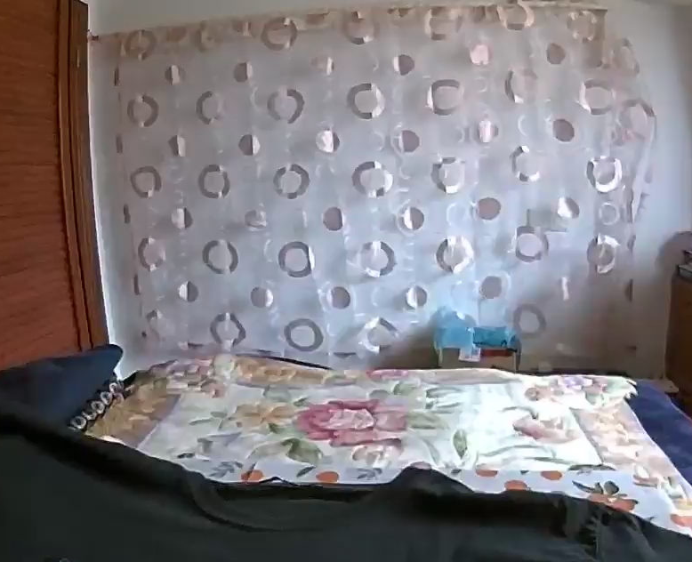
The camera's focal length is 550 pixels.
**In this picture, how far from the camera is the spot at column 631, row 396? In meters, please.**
1.278 meters

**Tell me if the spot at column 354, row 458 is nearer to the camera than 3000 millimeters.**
yes

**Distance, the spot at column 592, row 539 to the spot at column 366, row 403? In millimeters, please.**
986 millimeters

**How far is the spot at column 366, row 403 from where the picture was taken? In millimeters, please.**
1303 millimeters

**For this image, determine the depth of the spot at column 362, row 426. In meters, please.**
1.167 meters

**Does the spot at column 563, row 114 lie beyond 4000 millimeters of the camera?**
no

